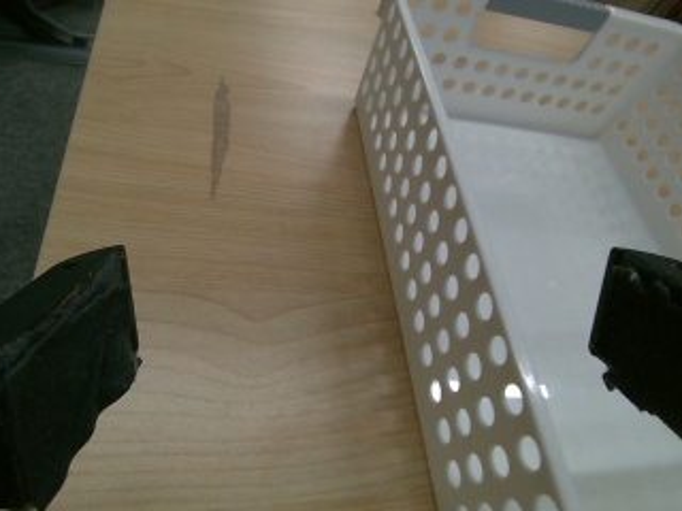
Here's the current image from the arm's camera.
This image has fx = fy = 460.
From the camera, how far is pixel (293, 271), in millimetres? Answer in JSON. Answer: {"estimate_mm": 218}
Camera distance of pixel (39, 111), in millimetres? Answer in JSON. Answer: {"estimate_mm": 962}
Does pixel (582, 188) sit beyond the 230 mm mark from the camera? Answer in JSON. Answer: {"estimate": true}
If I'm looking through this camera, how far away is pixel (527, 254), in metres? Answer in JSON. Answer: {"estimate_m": 0.267}
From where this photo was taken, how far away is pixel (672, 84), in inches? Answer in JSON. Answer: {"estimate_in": 12.0}
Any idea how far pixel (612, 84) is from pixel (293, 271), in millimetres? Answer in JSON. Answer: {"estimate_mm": 255}
